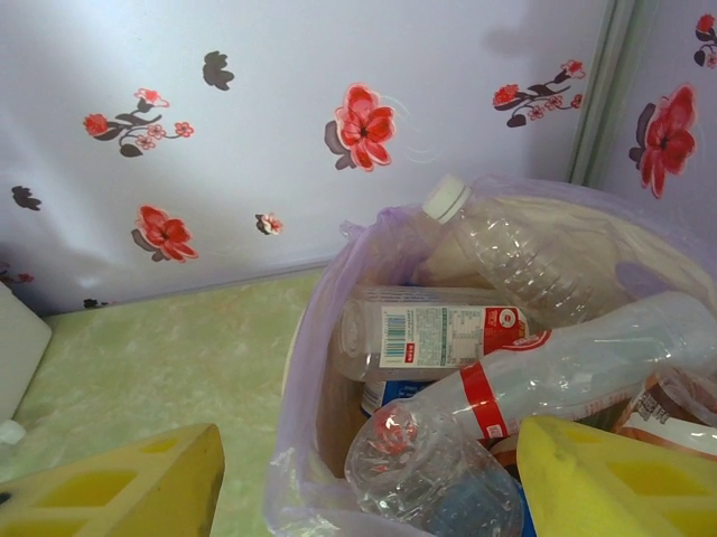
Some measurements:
[request] Which appears later when sweeping across the photo from left to right, the barcode label seen at (431, 329) or the pink liner seen at (308, 370)?
[A] the pink liner
[B] the barcode label
[reply] [B]
[request] If this image loads line by line from the bottom up, which of the white cap seen at (447, 199) or the barcode label seen at (431, 329) appears on screen first?
[A] the white cap
[B] the barcode label
[reply] [B]
[request] From the camera's view, which way should the white cap seen at (447, 199) not be slid if it is meant to get closer to the pink liner seen at (308, 370) sideways: right or left?
[A] right
[B] left
[reply] [A]
[request] Turn this photo upside down. Is the gripper then to the right or left of the white cap seen at (447, 199)?
[A] right
[B] left
[reply] [A]
